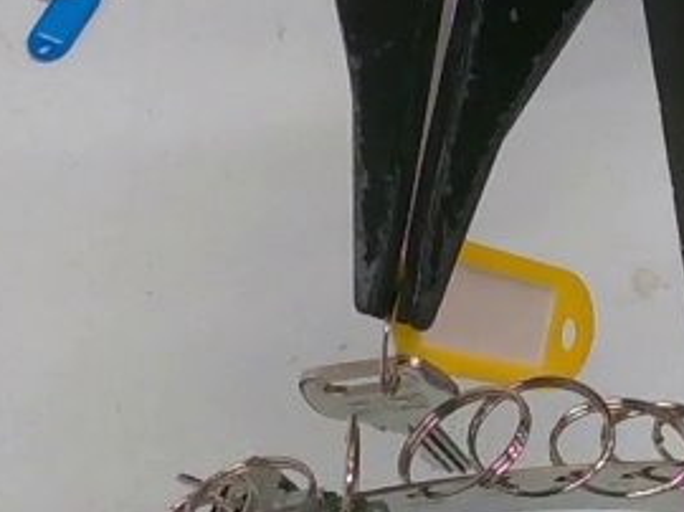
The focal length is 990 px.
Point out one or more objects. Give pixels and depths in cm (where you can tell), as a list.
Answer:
- keyring [604, 449]
- yellow-capped key [492, 315]: 17.2 cm

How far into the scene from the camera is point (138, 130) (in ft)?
1.527

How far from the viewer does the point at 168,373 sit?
0.403 m

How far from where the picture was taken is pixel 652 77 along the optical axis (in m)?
0.436

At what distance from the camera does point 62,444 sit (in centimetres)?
39.5

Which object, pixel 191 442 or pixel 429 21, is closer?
pixel 429 21

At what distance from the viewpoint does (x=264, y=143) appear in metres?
0.451

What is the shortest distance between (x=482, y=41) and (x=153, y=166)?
35.3 centimetres

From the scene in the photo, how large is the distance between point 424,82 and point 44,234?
35.4 cm

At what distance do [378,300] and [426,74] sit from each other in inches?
1.45

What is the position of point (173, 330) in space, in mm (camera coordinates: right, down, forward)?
(-70, 32, 412)

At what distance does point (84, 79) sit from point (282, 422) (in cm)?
20.4

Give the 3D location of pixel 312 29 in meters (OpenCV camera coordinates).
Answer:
(-0.013, -0.103, 0.478)

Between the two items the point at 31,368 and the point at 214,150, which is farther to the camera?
the point at 214,150

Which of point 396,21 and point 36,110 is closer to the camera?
point 396,21

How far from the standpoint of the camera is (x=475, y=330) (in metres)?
0.170

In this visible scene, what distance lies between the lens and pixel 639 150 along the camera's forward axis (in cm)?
41.9

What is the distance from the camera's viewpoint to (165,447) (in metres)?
0.387
